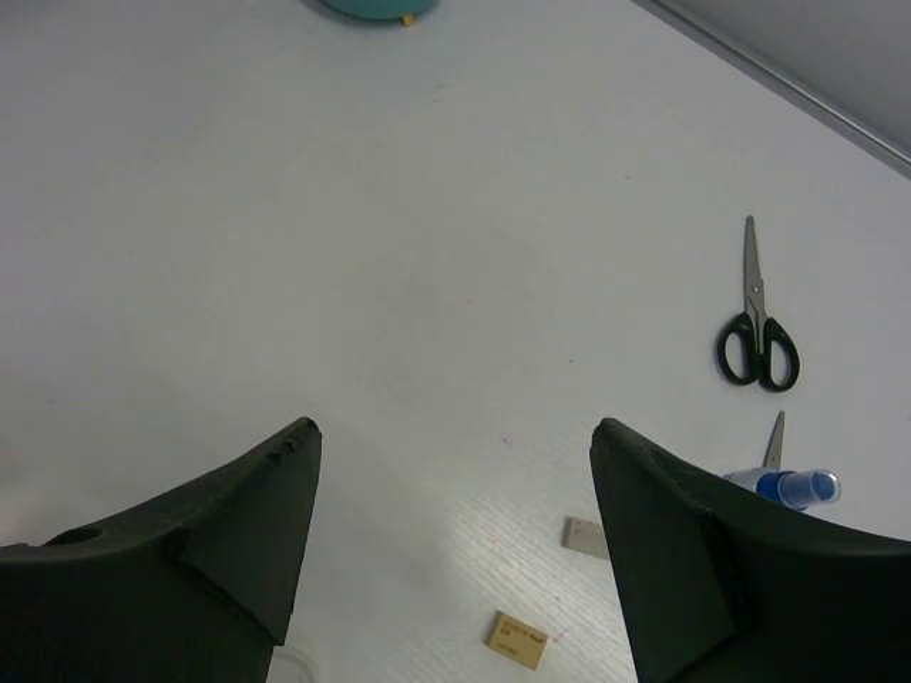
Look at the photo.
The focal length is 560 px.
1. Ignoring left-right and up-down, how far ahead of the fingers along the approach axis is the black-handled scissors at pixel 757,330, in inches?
8.5 in.
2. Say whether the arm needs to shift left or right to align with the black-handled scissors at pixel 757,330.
Right.
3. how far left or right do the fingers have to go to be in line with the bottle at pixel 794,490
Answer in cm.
Right by 17.3 cm.
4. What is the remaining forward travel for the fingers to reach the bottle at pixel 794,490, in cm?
5.1 cm.
